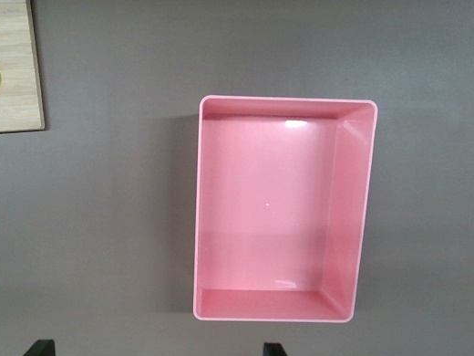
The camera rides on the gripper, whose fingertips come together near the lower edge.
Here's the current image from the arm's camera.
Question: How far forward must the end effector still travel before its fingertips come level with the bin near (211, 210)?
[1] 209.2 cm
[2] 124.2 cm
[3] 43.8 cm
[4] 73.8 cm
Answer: 3

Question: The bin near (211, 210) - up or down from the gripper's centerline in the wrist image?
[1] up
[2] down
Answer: 1

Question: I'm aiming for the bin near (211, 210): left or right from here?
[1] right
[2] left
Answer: 1

